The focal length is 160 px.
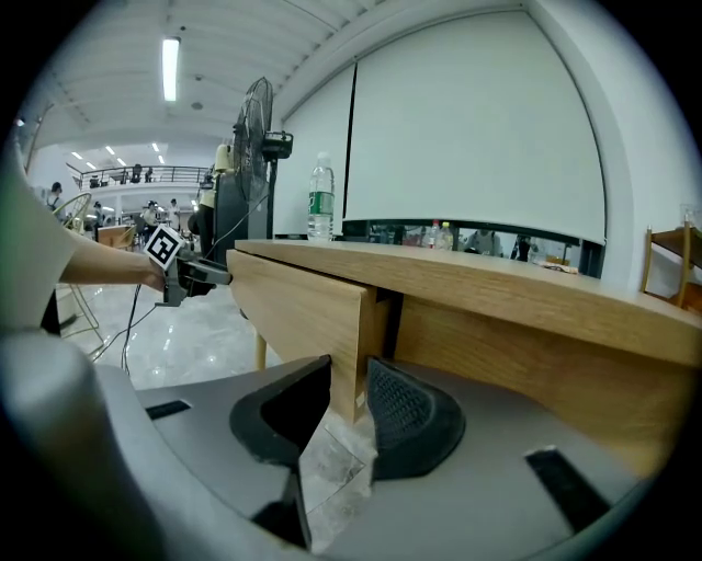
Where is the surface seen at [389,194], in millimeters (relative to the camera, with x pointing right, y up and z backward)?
(269, 585, -1077)

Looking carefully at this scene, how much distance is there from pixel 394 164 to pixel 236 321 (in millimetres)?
1424

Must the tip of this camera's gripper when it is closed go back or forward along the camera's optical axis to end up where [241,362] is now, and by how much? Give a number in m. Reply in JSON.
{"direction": "forward", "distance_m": 0.440}

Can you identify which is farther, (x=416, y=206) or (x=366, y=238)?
(x=366, y=238)

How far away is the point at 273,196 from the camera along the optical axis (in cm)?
90.1

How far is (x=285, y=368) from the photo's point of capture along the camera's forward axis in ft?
0.273

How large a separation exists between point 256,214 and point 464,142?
5.528 ft

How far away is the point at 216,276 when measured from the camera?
0.998 feet

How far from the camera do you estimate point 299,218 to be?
1.906m

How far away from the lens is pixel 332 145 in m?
1.384

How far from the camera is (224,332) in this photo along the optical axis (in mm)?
703

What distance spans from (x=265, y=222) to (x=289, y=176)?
37.95 inches

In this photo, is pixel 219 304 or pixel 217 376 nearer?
pixel 217 376

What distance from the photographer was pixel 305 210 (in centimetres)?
180.7

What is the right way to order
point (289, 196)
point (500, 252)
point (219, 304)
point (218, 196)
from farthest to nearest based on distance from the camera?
1. point (289, 196)
2. point (218, 196)
3. point (219, 304)
4. point (500, 252)

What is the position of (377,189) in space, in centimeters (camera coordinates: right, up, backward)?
(19.5, 65.8, -113.5)

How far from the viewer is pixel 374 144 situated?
1083 millimetres

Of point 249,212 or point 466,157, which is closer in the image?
point 466,157

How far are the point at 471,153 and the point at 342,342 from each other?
3.775 feet

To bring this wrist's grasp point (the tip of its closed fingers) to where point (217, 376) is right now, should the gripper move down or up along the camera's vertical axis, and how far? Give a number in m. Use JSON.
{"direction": "down", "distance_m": 0.299}

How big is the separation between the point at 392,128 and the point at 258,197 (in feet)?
3.916

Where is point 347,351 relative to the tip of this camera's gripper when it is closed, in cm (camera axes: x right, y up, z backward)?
(0.4, 0.6, 0.5)

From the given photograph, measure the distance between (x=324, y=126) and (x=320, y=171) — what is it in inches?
70.30

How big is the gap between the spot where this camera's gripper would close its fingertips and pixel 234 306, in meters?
1.207

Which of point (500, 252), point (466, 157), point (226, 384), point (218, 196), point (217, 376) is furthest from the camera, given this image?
point (218, 196)

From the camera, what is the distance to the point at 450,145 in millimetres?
742

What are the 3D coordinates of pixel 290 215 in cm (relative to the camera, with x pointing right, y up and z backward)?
(-81.6, 83.8, -207.0)
